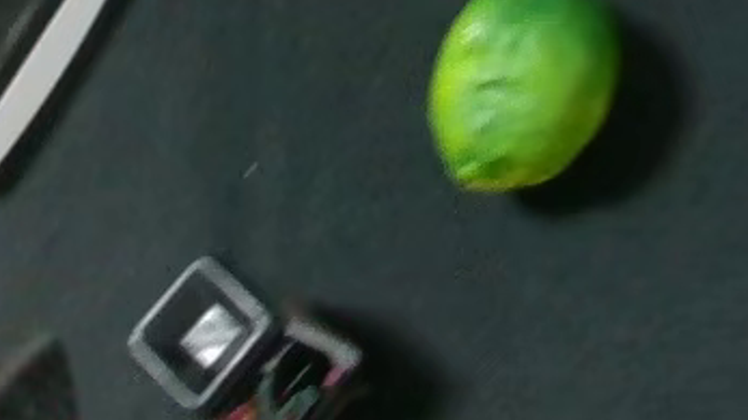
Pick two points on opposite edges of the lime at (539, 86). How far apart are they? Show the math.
Real span: about 6.5 cm
Edges: (436, 61), (609, 104)
Apparent span = sqrt((609 - 436)^2 + (104 - 61)^2) = 178 px
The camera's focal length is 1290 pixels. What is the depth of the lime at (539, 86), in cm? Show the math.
Depth = focal length * real span / apparent span = 1290 * 6.5 / 178 = 47.1 cm
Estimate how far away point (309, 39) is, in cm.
54.5
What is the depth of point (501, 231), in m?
0.492
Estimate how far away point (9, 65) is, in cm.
54.9
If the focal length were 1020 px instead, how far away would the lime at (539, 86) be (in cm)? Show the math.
Depth = focal length * real span / apparent span = 1020 * 6.5 / 178 = 37.2 cm
